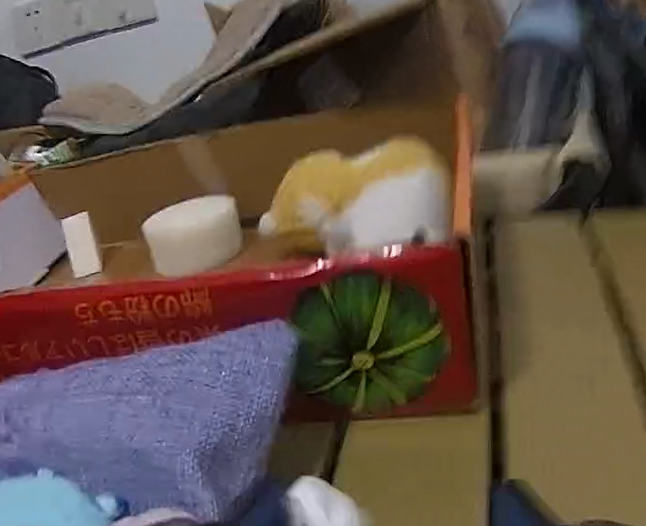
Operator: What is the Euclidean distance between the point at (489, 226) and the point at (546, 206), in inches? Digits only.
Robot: 2.1
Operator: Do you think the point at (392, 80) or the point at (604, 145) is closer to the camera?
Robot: point at (604, 145)
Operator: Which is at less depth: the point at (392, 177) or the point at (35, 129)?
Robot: point at (392, 177)
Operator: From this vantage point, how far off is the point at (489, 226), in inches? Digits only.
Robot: 16.0
